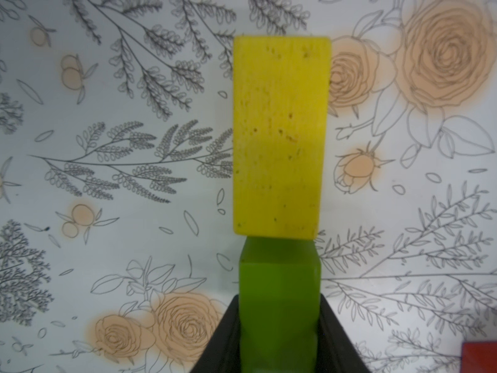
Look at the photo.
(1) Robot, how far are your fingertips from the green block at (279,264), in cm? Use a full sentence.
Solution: The green block at (279,264) sits 3.1 cm from the gripper's fingertips.
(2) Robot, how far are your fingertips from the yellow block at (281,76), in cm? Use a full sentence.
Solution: The yellow block at (281,76) sits 8.7 cm from the gripper's fingertips.
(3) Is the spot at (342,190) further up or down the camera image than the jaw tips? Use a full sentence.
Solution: In the camera image, the spot at (342,190) appears further up.
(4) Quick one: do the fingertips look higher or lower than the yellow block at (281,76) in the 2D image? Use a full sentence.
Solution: The fingertips are lower in the 2D image.
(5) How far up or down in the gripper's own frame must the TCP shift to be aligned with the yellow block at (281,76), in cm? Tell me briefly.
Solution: Move 8.7 cm up.
